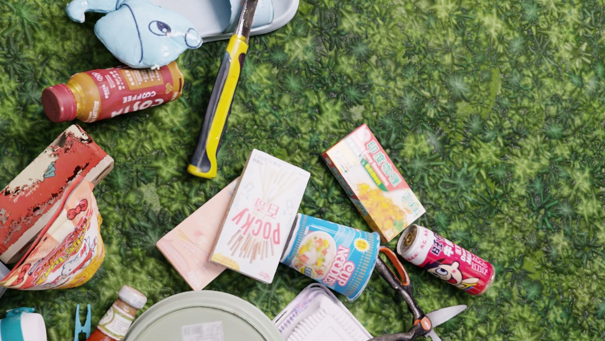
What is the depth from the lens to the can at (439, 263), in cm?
77.5
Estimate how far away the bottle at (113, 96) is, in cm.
65.1
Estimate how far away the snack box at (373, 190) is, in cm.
77.4
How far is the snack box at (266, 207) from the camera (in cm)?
70.3
